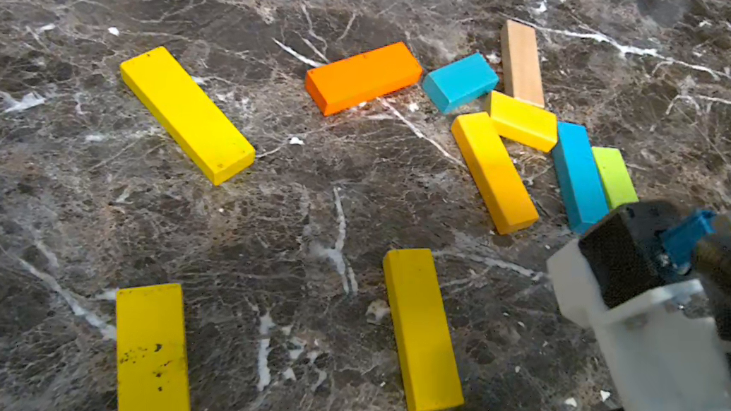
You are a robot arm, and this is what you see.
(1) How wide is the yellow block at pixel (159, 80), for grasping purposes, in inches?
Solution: 1.3 inches
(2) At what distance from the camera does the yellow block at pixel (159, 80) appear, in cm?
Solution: 29.1 centimetres
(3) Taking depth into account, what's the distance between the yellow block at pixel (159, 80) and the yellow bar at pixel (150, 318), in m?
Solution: 0.142 metres
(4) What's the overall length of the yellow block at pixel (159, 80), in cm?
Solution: 9.3 centimetres
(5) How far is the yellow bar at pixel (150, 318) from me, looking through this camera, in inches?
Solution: 9.2 inches
